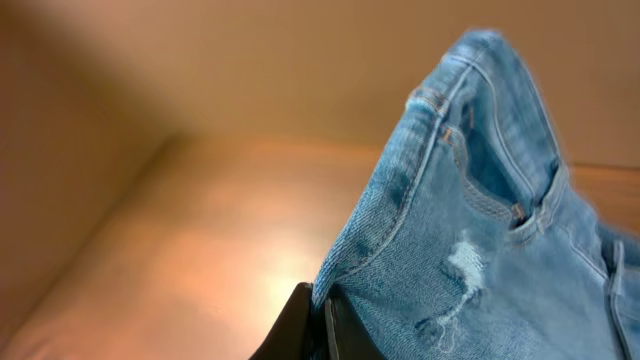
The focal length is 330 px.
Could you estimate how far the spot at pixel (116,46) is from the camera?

~66.6cm.

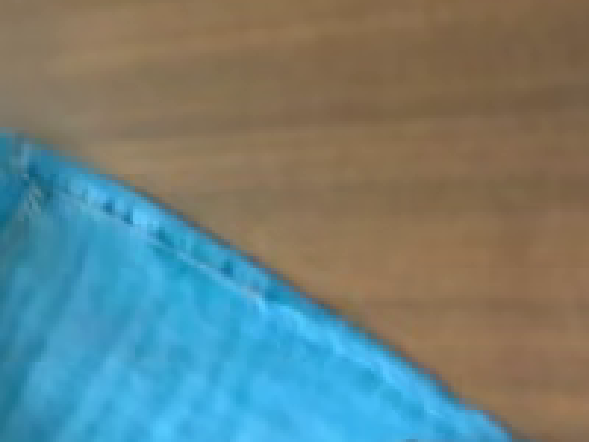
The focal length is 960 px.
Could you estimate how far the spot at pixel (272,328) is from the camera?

~49.6cm.

